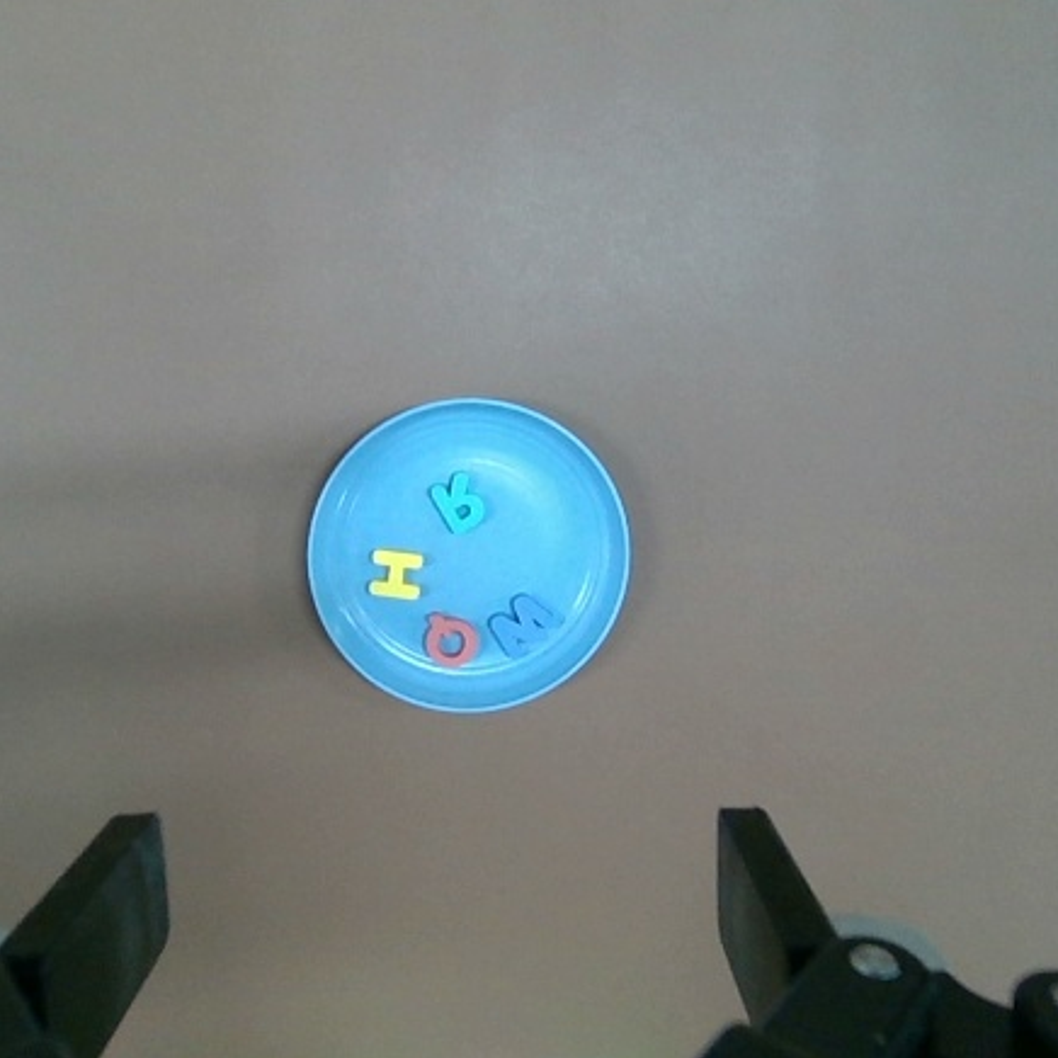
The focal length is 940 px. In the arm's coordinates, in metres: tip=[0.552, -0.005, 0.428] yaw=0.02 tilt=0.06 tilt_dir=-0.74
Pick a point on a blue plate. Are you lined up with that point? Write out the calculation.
Blue plate: pixel (469, 527)
Spot straight below the gripper: (452, 472)
Error right in the picture ~ 0.009 m
Error up in the picture ~ -0.035 m
Picture right, in the arm's axes = (cos(yaw), sin(yaw)) = (cos(0.02), sin(0.02)) = (1.000, 0.020)
Picture up, in the arm's axes = (-sin(yaw), cos(yaw)) = (-0.020, 1.000)
Move = error right * picture right + error up * picture up = 0.009 * (1.000, 0.020) + (-0.035) * (-0.020, 1.000) = (0.010, -0.035) m
Target = tip + move = (0.552, -0.005) + (0.010, -0.035) = (0.562, -0.040) m
Distance to move = sqrt(0.010**2 + (-0.035)**2) = 0.036 m
Lined up (within 0.02 m)? 0.036 >= 0.02, so no
